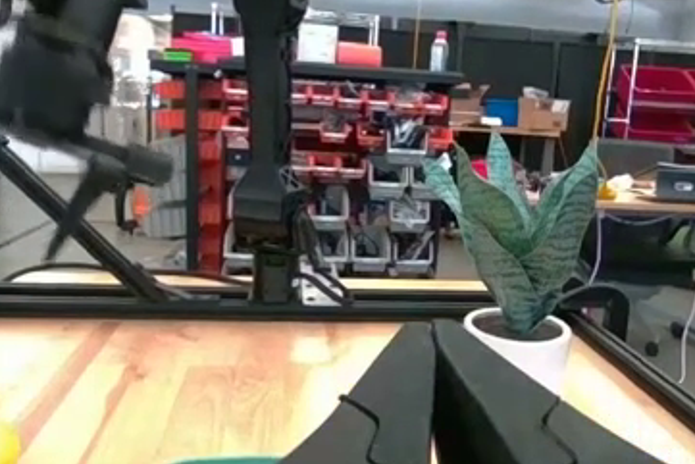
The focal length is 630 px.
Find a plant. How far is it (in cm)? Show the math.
Pixel: (520, 237)
Endpoints: (468, 252), (597, 180)
Span in pixels = √((597 − 468)² + (252 − 180)²) = 148 px
Real span ≈ 11.6 cm
Distance = focal length × real span ÷ span in pixels = 630 × 11.6 ÷ 148 = 49.4 cm
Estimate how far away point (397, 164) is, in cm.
233.6
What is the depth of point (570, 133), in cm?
477.8
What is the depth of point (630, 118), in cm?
453.7
